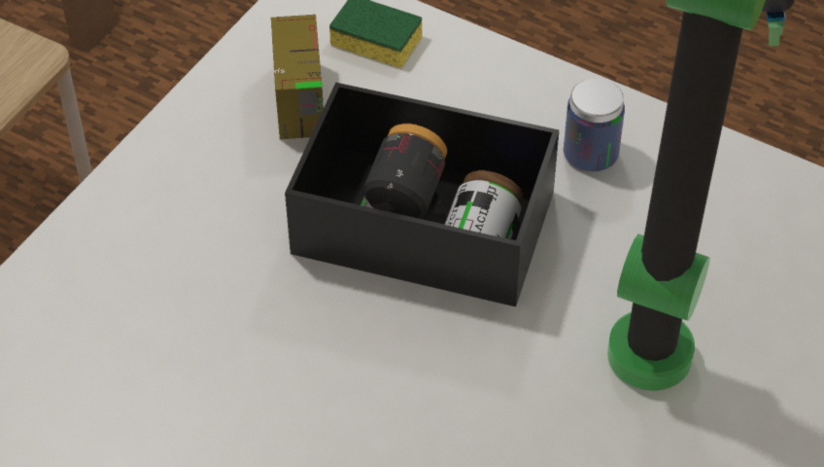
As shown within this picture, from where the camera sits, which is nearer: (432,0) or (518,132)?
(518,132)

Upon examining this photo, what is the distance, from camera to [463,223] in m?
2.12

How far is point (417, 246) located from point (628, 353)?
290mm

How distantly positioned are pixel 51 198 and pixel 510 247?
1693 millimetres

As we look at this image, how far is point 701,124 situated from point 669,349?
381 millimetres

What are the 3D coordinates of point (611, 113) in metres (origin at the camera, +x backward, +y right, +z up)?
(-2.220, 0.258, 0.155)

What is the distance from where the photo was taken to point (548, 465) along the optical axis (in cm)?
200.7

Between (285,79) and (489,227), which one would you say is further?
(285,79)

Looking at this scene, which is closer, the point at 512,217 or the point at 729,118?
the point at 512,217

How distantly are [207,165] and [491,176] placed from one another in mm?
407

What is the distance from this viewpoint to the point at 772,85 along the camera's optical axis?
3731 mm

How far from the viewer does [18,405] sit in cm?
206.3

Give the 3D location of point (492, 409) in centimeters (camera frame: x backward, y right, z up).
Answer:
(-205.8, 9.6, -21.0)

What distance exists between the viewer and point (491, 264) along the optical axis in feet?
6.91

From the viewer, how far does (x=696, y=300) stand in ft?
6.51

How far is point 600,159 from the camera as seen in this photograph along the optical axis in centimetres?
227.6

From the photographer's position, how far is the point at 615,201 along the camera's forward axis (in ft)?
7.44
